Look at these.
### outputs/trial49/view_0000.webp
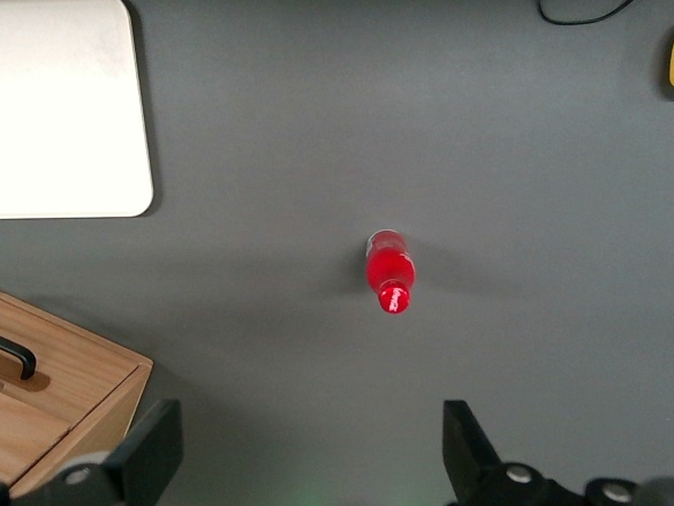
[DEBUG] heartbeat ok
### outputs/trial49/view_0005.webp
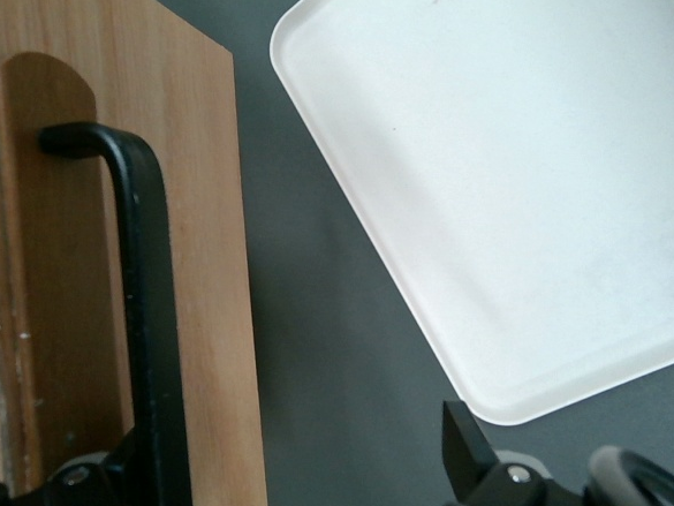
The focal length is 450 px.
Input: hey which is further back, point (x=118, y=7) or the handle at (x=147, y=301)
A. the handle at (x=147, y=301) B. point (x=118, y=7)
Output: B. point (x=118, y=7)
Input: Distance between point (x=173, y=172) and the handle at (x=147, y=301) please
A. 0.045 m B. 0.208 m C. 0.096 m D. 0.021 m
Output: C. 0.096 m
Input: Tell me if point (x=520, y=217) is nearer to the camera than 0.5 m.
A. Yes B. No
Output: A. Yes
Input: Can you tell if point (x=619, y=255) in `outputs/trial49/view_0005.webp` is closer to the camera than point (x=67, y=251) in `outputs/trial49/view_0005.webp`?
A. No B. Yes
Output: A. No
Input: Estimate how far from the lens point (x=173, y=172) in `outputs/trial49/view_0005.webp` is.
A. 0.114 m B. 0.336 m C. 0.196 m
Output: C. 0.196 m
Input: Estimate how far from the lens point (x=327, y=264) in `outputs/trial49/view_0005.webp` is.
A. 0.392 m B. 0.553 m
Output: A. 0.392 m
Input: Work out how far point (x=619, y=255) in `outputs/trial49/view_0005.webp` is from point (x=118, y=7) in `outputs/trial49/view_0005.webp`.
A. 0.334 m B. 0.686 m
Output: A. 0.334 m
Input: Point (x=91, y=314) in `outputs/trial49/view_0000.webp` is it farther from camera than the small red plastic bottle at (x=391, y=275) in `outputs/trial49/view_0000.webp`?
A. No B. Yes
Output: B. Yes
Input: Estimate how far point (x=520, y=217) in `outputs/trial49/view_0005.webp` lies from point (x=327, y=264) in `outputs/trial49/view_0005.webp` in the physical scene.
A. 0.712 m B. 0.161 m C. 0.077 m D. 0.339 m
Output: B. 0.161 m
